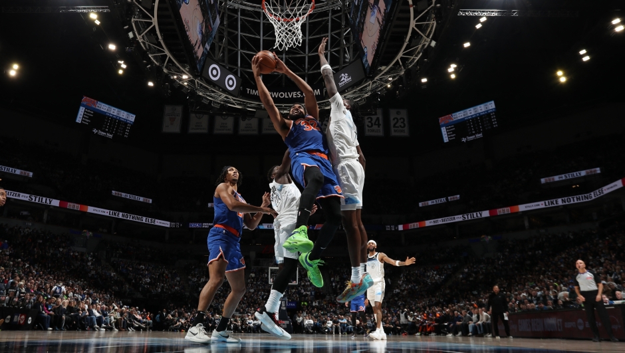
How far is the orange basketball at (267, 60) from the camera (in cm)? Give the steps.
Opposite edges: (266, 50), (266, 74)
Real size ≈ 24.6 cm
Size in pixels = 74 - 50 = 24 px
Focal length ≈ 410 px
Depth = focal length * real size / size in pixels = 410 * 24.6 / 24 = 420.2 cm
